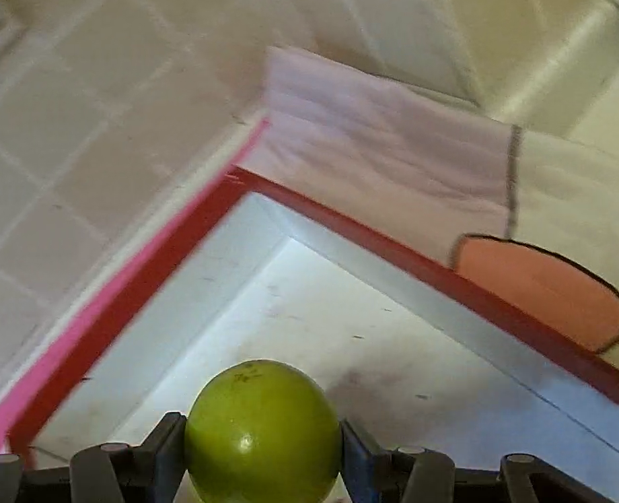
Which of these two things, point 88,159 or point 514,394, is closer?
point 514,394

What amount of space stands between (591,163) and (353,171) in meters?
0.153

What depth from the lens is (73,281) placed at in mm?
381

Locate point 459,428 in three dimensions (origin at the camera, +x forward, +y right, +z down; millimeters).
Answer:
(205, 67, 75)

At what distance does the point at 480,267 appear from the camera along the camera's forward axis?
0.251 meters

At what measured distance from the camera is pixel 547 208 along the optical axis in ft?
0.796

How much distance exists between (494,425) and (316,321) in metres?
0.117

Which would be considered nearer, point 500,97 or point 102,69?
point 500,97

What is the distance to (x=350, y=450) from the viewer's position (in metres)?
0.120

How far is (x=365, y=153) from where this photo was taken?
31.7 centimetres

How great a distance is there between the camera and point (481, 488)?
8.5 centimetres

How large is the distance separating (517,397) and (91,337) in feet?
0.757

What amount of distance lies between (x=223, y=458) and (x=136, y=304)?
185 millimetres

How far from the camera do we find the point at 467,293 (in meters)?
0.178

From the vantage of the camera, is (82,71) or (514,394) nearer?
(514,394)

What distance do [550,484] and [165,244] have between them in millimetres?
247

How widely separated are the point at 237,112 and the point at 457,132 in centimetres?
20.8

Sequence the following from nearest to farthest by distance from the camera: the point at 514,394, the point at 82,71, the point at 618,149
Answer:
the point at 514,394, the point at 618,149, the point at 82,71

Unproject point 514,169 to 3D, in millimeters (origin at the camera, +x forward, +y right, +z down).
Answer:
(245, 106, -44)

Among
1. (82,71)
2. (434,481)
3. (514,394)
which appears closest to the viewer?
(434,481)

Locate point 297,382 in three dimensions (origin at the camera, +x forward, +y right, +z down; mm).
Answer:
(132, -3, 35)

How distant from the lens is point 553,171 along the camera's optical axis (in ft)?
0.769

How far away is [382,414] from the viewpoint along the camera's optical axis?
0.745 ft
